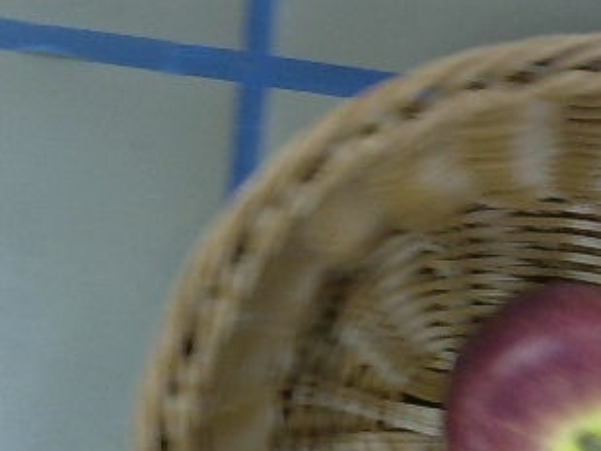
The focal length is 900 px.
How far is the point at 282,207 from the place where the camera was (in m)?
0.231

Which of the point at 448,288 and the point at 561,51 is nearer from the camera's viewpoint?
the point at 561,51

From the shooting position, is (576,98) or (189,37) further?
(189,37)

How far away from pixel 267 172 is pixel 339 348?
8.2cm

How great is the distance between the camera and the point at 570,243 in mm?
285

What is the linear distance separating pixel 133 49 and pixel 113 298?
8.2 cm

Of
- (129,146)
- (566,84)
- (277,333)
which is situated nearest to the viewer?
(566,84)

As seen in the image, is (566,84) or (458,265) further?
(458,265)

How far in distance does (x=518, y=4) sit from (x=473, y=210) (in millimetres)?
67

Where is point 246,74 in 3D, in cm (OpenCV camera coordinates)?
(-1.8, -4.8, 29.4)

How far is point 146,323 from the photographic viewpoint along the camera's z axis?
30.0 cm

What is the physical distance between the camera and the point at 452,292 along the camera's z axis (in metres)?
0.286

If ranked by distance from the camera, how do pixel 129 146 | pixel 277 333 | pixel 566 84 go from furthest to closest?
pixel 129 146 → pixel 277 333 → pixel 566 84

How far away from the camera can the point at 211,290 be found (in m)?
0.233

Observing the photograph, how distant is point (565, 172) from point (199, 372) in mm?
123

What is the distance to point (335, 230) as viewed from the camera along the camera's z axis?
256 millimetres

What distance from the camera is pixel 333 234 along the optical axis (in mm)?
259

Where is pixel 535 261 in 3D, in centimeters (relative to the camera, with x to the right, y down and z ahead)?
(7.4, 1.2, 28.8)

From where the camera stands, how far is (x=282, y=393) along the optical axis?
0.957ft

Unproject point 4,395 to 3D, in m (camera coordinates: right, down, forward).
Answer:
(-0.100, 0.058, 0.303)

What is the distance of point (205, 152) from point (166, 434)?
100 millimetres

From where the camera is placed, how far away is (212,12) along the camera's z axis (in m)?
0.294

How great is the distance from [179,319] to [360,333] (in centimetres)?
7.6
